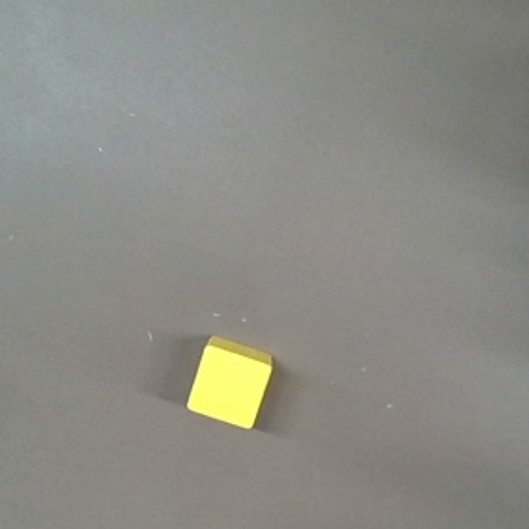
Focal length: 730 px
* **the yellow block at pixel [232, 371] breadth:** 4.7 cm.
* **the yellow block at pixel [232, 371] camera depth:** 51.1 cm.
